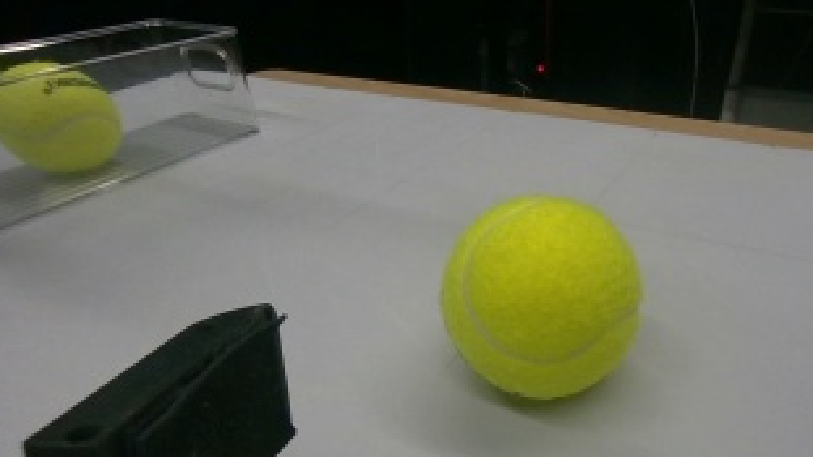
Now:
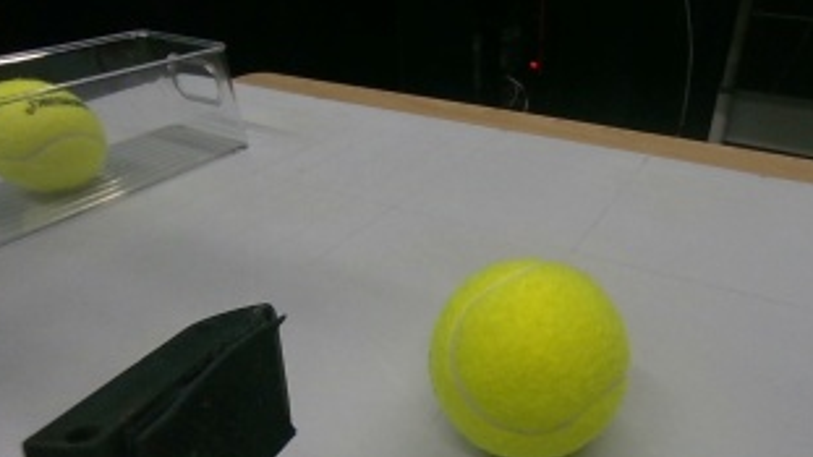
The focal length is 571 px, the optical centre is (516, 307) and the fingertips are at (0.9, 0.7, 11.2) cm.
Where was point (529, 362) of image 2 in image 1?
[542, 286]
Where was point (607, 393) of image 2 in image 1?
[621, 321]
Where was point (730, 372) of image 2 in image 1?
[744, 321]
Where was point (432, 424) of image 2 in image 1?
[445, 371]
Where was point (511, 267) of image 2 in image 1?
[522, 201]
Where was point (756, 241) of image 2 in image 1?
[768, 203]
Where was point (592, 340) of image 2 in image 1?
[604, 267]
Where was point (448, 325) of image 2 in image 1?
[460, 257]
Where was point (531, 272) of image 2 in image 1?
[542, 203]
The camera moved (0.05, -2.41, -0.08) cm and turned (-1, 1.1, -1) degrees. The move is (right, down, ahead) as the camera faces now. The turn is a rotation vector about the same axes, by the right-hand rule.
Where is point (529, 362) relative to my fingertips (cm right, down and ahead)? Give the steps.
In image 1: (542, 286)
Lens distortion: small
Without the rotation = (542, 286) rotated by (1, -1.1, 1) degrees = (531, 276)
Parallax in y = 276 − 362 = -86 px
Pixels from centre = 276 − 307 = -31 px
Depth = (focal length × move down − pixels from centre × move ahead) / parallax = (571 × (-2.41) − (-31) × (-0.08)) / (-86) = (-1376.11 − 2.48) / (-86) = -1378.59 / (-86) = 16.0 cm
Right of the camera = (x − centre x) × depth / focal length = (529 − 516) × 16.0 / 571 = 0.4 cm
Down from the camera = (y − centre y) × depth / focal length = (362 − 307) × 16.0 / 571 = 1.5 cm
From the fingertips = (right, down, depth) − fingertips = (0.4, 1.5, 16.0) − (0.9, 0.7, 11.2) = (-0.5, 0.8, 4.8) cm
Between the fingers? no
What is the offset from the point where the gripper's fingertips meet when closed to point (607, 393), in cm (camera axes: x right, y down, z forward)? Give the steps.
In image 1: (621, 321)
Lens distortion: small
Without the rotation = (621, 321) rotated by (1, -1.1, 1) degrees = (610, 313)
Parallax in y = 313 − 393 = -80 px
Pixels from centre = 313 − 307 = 6 px
Depth = (focal length × move down − pixels from centre × move ahead) / parallax = (571 × (-2.41) − 6 × (-0.08)) / (-80) = (-1376.11 − (-0.48)) / (-80) = -1375.63 / (-80) = 17.2 cm
Right of the camera = (x − centre x) × depth / focal length = (607 − 516) × 17.2 / 571 = 2.7 cm
Down from the camera = (y − centre y) × depth / focal length = (393 − 307) × 17.2 / 571 = 2.6 cm
From the fingertips = (right, down, depth) − fingertips = (2.7, 2.6, 17.2) − (0.9, 0.7, 11.2) = (1.8, 1.9, 6.0) cm
Between the fingers? no
